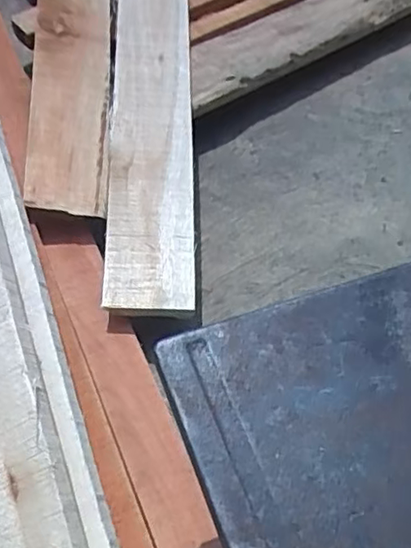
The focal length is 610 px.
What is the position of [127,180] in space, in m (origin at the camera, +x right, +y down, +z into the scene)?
(-0.090, -0.107, 0.711)

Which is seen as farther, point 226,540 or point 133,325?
point 133,325

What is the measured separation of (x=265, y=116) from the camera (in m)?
0.859

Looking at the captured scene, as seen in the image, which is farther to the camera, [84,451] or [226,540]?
[84,451]

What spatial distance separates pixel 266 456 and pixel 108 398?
25.8 centimetres

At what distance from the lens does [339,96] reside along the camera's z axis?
35.02 inches

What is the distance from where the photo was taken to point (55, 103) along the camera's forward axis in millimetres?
740

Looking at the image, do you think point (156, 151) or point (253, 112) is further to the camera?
point (253, 112)

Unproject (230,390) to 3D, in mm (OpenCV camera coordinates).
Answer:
(16, 78, 408)

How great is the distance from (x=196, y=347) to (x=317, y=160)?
0.483 meters

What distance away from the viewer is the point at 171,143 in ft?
2.439

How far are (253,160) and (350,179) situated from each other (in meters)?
0.128

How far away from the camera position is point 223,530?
14.16 inches

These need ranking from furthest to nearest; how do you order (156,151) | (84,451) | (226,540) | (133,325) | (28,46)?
(28,46) → (156,151) → (133,325) → (84,451) → (226,540)

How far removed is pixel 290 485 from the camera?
37.8 cm

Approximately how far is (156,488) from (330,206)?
0.418 m

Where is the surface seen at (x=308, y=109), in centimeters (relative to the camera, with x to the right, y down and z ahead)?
(14.1, -22.6, 87.4)

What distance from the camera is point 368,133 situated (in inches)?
33.95

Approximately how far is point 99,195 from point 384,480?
0.449 m

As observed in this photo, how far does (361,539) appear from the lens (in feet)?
1.185

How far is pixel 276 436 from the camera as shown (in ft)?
1.291

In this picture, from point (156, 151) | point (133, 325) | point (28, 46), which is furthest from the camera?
point (28, 46)

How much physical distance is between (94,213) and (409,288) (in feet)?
1.211
